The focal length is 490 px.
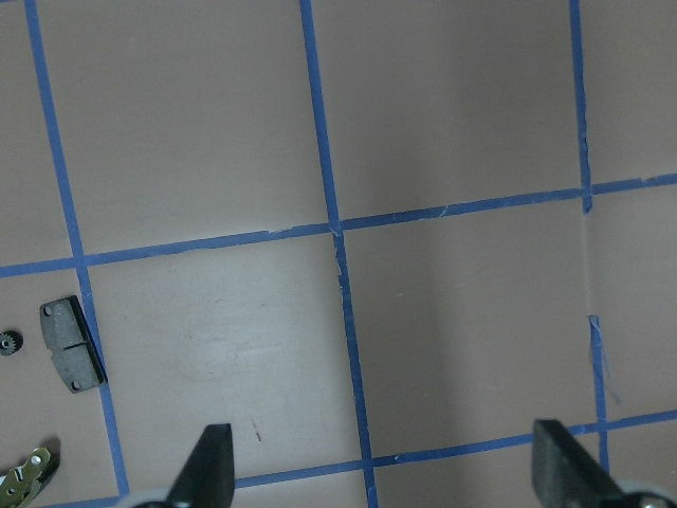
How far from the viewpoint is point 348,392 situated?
47.9 centimetres

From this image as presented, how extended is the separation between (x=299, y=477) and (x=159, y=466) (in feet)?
0.452

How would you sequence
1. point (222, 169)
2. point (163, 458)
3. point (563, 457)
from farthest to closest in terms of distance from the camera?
point (163, 458) > point (222, 169) > point (563, 457)

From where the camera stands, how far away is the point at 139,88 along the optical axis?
43.6 centimetres

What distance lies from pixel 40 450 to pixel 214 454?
0.440 metres

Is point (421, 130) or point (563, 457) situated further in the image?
point (421, 130)

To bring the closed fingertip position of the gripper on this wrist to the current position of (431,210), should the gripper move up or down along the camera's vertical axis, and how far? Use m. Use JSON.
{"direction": "up", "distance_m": 0.099}

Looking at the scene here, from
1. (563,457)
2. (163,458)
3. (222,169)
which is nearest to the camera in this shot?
(563,457)

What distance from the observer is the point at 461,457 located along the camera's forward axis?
0.493 meters

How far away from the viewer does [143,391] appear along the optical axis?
0.468 meters

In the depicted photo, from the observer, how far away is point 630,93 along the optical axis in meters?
0.460

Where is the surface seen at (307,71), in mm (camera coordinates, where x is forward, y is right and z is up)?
(442, -32, 164)

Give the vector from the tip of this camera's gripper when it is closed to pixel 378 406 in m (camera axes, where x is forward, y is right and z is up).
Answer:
(0.321, 0.023, -0.093)

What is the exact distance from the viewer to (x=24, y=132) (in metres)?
0.435

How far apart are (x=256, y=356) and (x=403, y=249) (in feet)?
0.571

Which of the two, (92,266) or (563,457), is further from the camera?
(92,266)

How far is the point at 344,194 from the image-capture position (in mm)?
456

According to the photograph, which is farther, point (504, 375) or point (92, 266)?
point (504, 375)

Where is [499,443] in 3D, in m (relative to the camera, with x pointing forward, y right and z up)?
(0.493, 0.158, -0.192)

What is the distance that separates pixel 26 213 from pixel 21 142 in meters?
0.063

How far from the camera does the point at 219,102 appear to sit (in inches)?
17.36

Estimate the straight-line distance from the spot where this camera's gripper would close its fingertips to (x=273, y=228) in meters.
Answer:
0.317

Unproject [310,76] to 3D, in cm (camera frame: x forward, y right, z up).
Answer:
(44.3, -3.0, 16.0)

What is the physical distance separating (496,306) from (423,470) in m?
0.181

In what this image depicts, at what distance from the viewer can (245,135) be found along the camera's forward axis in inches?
17.54

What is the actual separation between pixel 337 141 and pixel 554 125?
0.671 ft

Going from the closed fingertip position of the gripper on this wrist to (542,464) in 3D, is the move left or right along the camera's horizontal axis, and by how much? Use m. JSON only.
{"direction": "right", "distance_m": 0.044}
